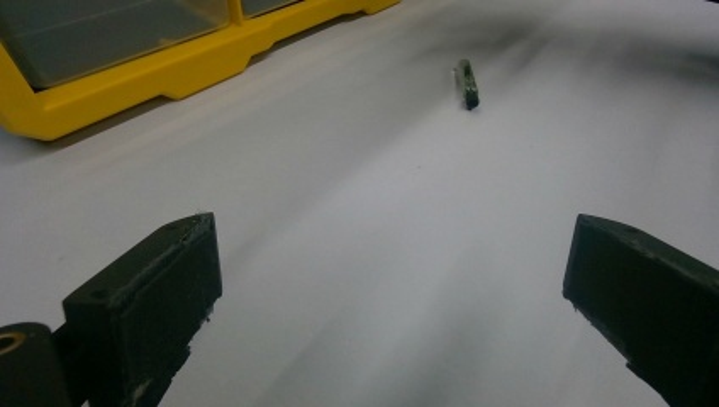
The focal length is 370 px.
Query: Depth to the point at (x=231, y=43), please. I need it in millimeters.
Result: 228 millimeters or so.
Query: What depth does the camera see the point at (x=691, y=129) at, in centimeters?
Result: Roughly 24.6 centimeters.
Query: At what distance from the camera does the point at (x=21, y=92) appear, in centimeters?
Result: It's 16.1 centimeters away.
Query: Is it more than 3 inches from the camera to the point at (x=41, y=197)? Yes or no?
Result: Yes
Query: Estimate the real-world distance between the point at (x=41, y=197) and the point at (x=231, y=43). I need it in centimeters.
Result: Just about 13.2 centimeters.
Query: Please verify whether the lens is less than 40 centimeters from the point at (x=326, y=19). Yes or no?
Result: Yes
